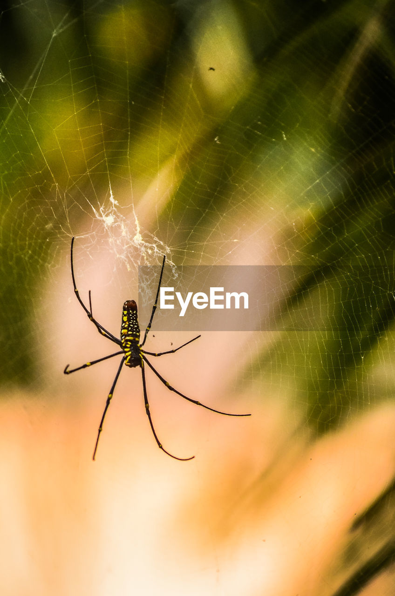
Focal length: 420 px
Query: What's the distance from my viewpoint to pixel (80,250)? No need to be exact. Say it as you would aloud.
Result: two hundred thirty-three millimetres
Query: I'm wondering how far the spider at (133,355) is from pixel (261,76). No need to be exact. Say it as you would aloud.
Result: one hundred fifty-five millimetres
Query: How far into the scene is pixel (261,76), counting from the camera? No need to be exact. Say it as you would aloud.
Result: two hundred seven millimetres
Query: Less than 120 millimetres from the camera: is that where the spider is?
Result: no
Query: How far does the camera sit from pixel (18,484)? No need to be exact. Say it as you would aloud.
Result: two hundred fifty-five millimetres
Query: How far would I have to move to get from pixel (4,377) to pixel (80,250) in a straight line? No need to be exact. Say it as you would aloud.
Result: eighty-six millimetres
Query: Say the depth of pixel (4,377). No need to be exact. Say it as you would aloud.
Result: two hundred forty-two millimetres
